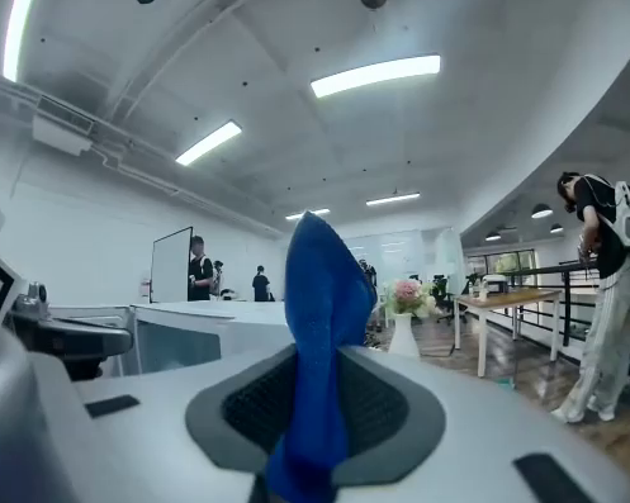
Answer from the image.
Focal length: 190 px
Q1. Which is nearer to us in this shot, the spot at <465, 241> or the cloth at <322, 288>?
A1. The cloth at <322, 288>.

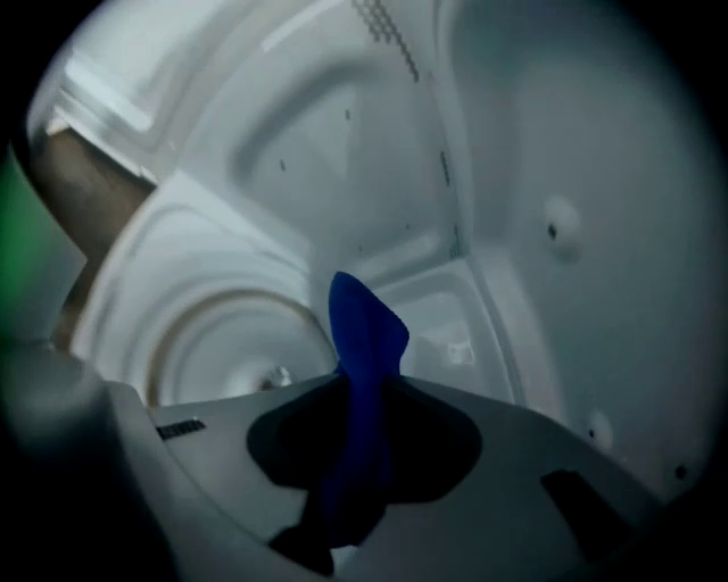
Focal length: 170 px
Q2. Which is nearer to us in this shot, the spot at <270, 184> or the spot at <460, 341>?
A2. The spot at <270, 184>.

